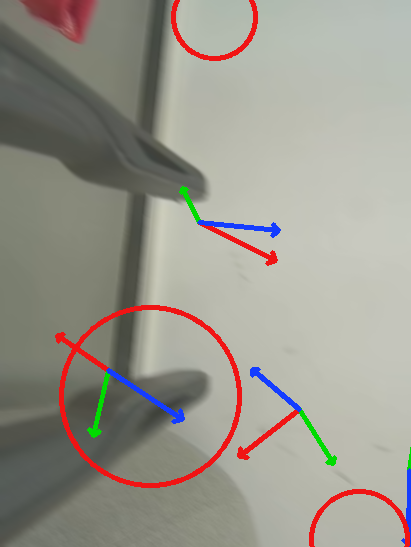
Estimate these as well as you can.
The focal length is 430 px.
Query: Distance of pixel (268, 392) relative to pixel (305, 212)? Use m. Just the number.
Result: 0.22
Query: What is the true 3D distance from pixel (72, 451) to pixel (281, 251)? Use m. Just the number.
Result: 0.46
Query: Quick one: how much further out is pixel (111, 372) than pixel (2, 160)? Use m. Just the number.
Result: 0.10
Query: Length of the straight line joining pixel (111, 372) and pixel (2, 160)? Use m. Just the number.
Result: 0.32
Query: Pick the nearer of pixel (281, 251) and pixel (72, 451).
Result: pixel (72, 451)
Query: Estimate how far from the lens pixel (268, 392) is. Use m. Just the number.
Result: 0.48
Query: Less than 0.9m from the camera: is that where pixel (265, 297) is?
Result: Yes.
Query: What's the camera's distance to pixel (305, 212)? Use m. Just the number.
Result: 0.51
